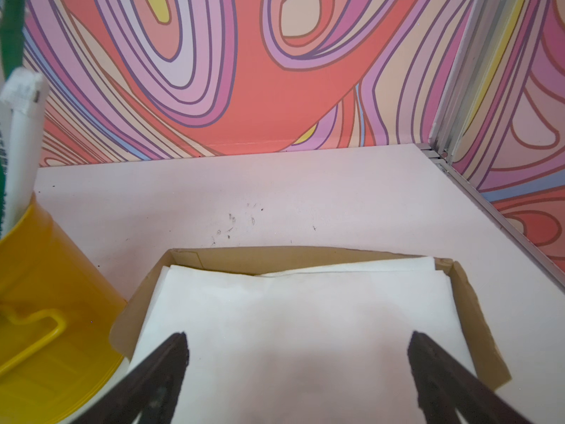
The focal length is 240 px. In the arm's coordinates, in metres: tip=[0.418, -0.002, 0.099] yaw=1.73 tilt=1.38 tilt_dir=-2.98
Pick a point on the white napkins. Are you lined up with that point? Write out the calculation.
White napkins: at (299, 304)
Where the gripper would land if lowered straight down: (298, 395)
Error right in the image ≈ 0.000 m
Error up in the image ≈ 0.047 m
Image right, in the arm's axes = (cos(yaw), sin(yaw)) = (cos(1.73), sin(1.73)) = (-0.159, 0.987)
Image up, in the arm's axes = (-sin(yaw), cos(yaw)) = (-0.987, -0.159)
Move = error right × image right + error up × image up = 0.000 × (-0.159, 0.987) + 0.047 × (-0.987, -0.159) = (-0.046, -0.007) m
New position = tip + move = (0.418, -0.002) + (-0.046, -0.007) = (0.372, -0.009) m
Length of the move = √((-0.046)² + (-0.007)²) = 0.047 m
Lined up (within 0.02 m)? 0.047 ≥ 0.02, so no
